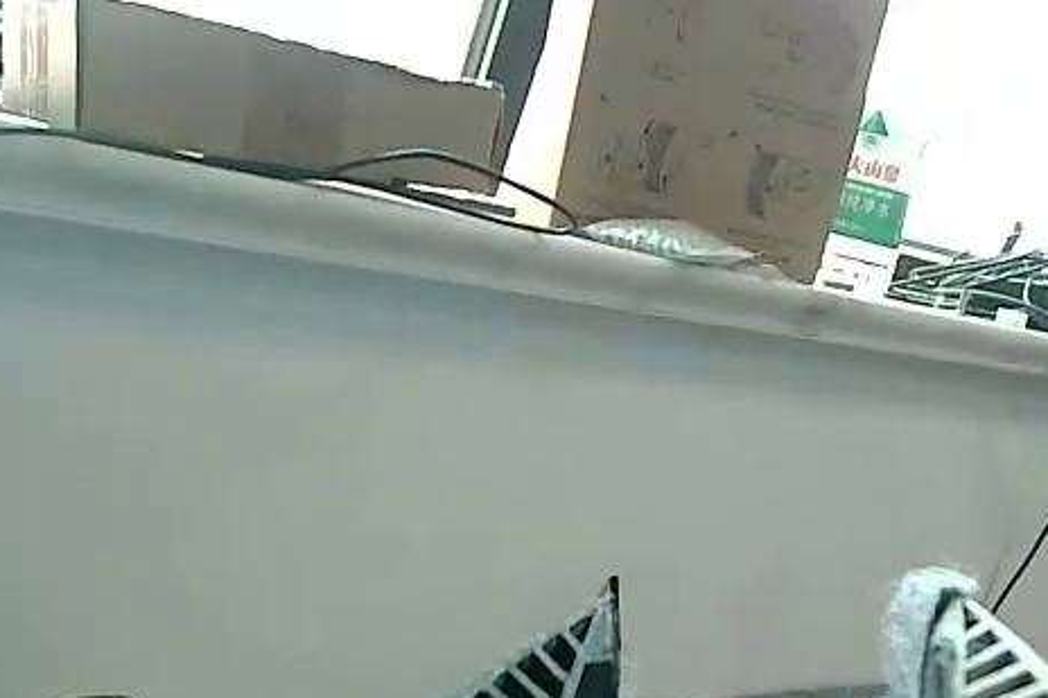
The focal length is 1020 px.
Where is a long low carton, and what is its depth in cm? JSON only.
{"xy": [245, 91], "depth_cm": 40.2}
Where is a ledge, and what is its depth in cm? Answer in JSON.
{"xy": [170, 172], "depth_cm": 40.2}
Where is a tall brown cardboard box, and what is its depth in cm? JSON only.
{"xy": [708, 75], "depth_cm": 50.0}
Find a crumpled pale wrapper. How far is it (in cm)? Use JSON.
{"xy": [662, 240], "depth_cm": 51.5}
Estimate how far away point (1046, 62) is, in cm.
99.6
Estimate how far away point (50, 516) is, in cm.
43.2
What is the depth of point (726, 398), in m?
0.58
